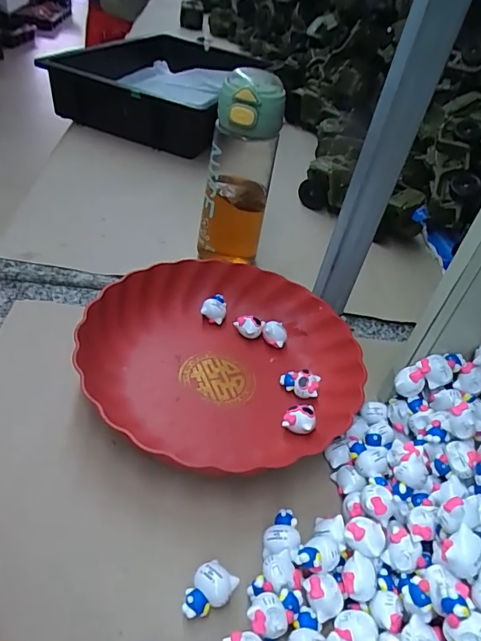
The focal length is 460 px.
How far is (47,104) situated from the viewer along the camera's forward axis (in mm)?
1762

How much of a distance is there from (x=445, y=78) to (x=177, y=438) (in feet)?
3.358

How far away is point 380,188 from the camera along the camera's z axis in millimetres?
410

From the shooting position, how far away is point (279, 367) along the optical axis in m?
0.466

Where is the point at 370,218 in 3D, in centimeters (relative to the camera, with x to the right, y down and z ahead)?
(12.1, -9.5, 43.1)

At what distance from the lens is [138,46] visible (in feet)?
3.440

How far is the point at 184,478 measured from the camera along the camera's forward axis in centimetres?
34.6

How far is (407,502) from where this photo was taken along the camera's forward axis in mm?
325

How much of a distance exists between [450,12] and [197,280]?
1.031ft

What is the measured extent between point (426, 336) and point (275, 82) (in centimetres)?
28.9

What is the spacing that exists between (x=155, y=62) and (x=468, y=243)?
3.320 feet

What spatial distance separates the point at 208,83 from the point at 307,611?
1.130 metres

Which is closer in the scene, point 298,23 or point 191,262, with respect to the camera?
point 191,262

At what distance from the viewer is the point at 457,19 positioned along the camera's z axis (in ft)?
1.097

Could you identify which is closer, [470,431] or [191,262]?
[470,431]

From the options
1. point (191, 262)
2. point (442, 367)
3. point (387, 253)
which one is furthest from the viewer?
point (387, 253)

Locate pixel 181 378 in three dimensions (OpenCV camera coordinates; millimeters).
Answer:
(-54, 53, 425)

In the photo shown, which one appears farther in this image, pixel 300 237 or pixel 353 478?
pixel 300 237

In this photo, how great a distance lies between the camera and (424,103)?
1.223 feet

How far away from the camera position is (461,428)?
332 millimetres

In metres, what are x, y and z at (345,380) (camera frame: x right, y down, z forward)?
(0.095, 0.054, 0.417)

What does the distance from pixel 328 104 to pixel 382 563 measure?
981 mm

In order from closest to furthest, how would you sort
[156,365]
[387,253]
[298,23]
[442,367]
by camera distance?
1. [442,367]
2. [156,365]
3. [387,253]
4. [298,23]
